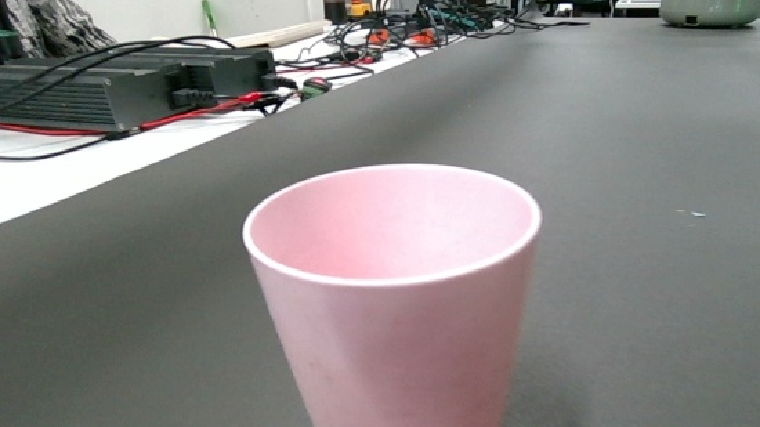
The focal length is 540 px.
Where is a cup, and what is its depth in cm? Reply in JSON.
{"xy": [394, 267], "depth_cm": 17.8}
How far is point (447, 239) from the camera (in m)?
0.172
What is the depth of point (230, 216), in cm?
35.1
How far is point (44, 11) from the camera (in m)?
1.364
